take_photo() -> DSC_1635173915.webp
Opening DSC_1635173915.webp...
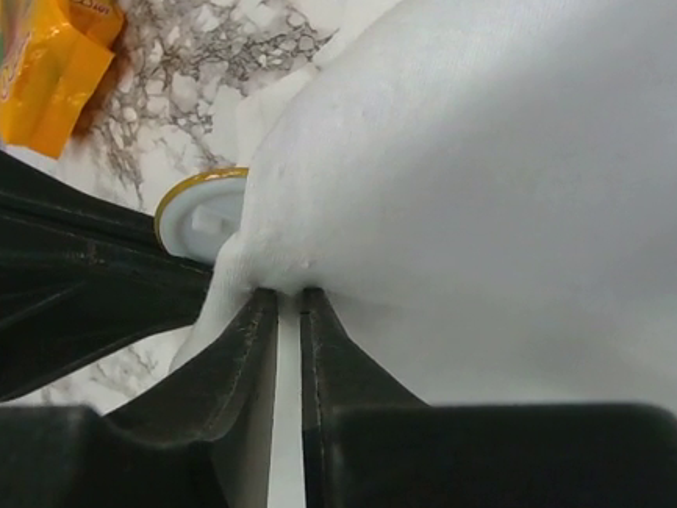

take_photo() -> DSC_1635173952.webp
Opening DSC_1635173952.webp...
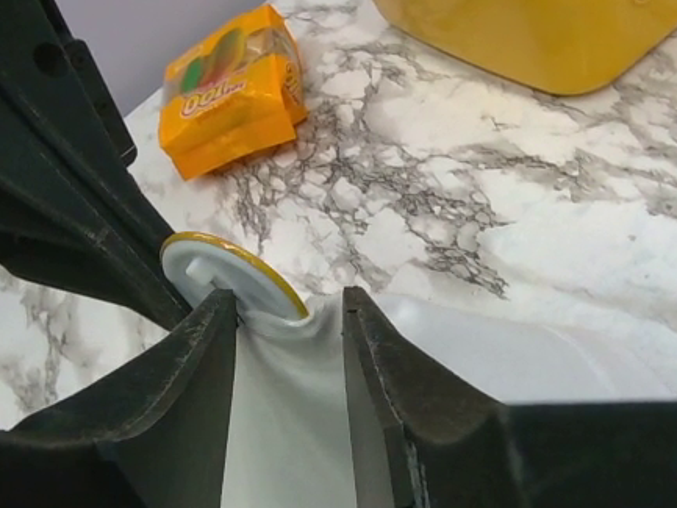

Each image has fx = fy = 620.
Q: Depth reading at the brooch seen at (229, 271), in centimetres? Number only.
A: 14.7
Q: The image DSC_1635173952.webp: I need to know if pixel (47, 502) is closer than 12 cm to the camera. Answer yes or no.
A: Yes.
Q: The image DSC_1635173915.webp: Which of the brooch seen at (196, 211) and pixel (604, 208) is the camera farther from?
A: pixel (604, 208)
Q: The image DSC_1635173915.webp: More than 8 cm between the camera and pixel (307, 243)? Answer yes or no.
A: Yes.
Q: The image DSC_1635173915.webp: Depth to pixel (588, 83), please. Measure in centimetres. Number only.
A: 16.8
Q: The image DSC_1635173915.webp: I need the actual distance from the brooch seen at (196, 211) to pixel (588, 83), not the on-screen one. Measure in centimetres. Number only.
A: 11.2
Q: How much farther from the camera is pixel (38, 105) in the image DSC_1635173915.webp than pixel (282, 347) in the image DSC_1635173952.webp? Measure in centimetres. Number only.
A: 30.9
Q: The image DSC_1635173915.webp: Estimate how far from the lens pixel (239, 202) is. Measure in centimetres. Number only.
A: 13.9
